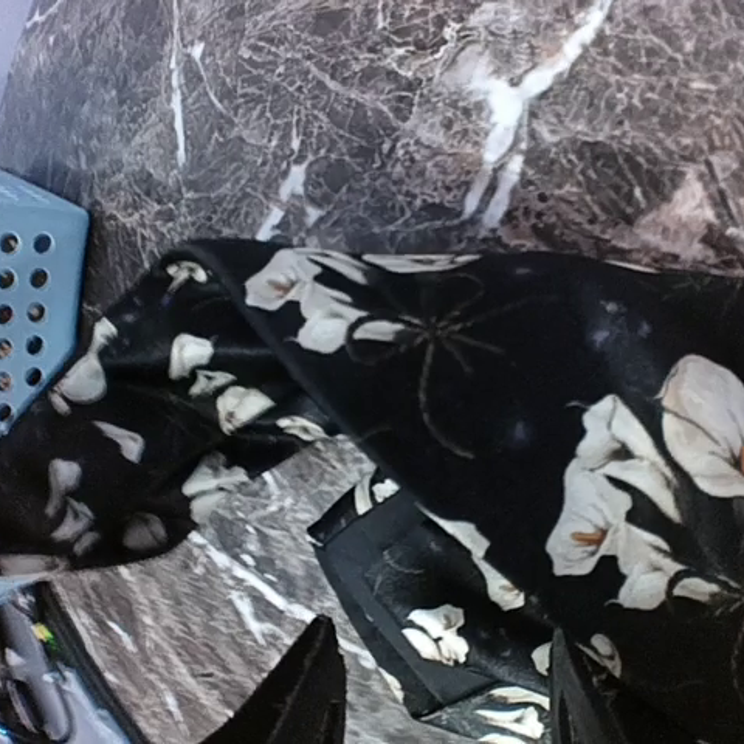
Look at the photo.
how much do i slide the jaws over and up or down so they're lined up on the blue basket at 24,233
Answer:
It needs 16.9 cm to the left and 6.8 cm up.
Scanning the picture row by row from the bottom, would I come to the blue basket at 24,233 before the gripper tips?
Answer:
No.
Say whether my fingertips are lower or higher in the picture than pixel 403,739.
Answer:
In the picture, the fingertips appear higher than pixel 403,739.
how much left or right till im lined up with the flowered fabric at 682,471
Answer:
3.5 cm to the right.
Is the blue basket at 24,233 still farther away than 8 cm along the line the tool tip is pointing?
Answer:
yes
